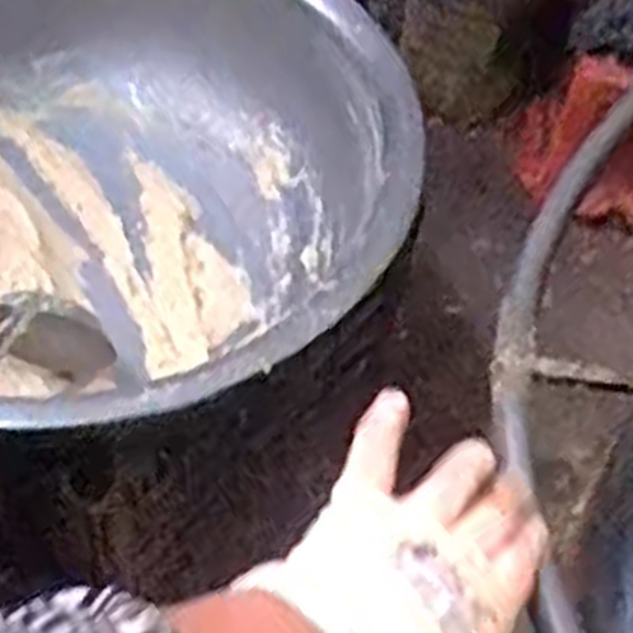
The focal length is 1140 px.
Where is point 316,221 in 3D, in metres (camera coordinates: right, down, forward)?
(-0.001, -0.081, 0.980)

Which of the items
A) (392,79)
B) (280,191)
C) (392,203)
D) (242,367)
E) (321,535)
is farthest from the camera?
(280,191)

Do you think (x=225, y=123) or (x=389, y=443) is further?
(x=225, y=123)

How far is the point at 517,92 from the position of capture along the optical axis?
4.717ft

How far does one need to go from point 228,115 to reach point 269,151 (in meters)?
0.058

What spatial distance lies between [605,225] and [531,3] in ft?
0.922

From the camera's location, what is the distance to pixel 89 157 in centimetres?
101.9

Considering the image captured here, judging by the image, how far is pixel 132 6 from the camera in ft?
3.530

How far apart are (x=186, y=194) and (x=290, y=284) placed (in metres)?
0.135

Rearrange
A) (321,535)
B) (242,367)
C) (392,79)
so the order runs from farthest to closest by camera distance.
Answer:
(392,79), (242,367), (321,535)

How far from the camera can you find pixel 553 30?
4.590 ft

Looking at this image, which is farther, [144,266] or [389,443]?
[144,266]

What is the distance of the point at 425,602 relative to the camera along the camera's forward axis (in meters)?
0.416

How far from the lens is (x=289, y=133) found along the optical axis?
102.7 cm

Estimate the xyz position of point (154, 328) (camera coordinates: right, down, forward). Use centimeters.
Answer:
(-13.4, 1.0, 93.7)

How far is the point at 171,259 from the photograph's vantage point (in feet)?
3.164

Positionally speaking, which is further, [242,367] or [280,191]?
[280,191]

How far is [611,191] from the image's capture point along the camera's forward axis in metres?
1.323

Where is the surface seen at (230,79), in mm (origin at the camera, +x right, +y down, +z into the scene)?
(-81, -220, 1062)

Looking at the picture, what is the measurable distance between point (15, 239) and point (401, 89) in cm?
33.3

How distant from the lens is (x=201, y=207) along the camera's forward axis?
39.87 inches

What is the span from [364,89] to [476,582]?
1.899 ft

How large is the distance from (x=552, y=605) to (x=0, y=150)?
0.726 m
